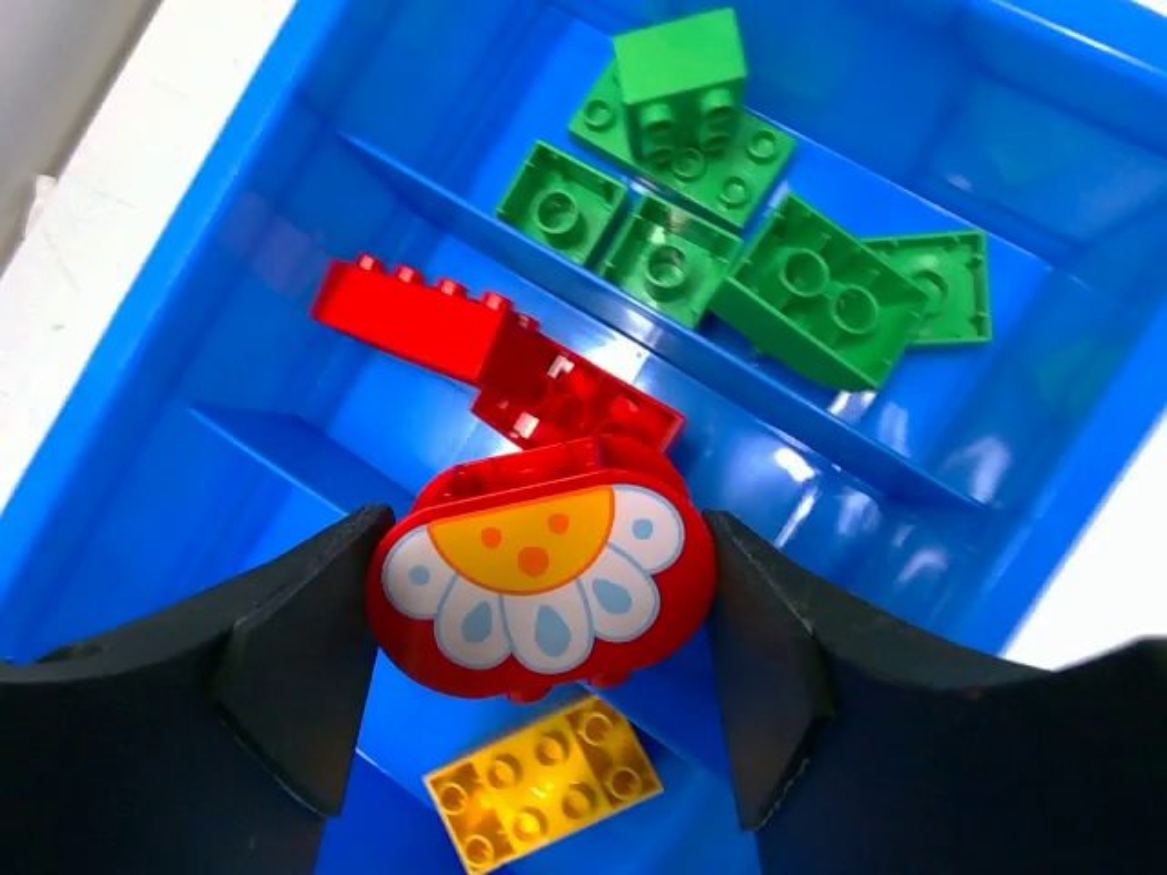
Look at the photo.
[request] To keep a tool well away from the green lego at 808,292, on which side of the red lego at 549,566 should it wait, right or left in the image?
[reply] Left
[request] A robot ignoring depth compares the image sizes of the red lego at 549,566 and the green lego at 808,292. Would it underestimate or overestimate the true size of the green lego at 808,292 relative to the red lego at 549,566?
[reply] Underestimate
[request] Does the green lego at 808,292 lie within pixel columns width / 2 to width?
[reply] Yes
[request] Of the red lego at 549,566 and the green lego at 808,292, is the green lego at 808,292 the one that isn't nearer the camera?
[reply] Yes
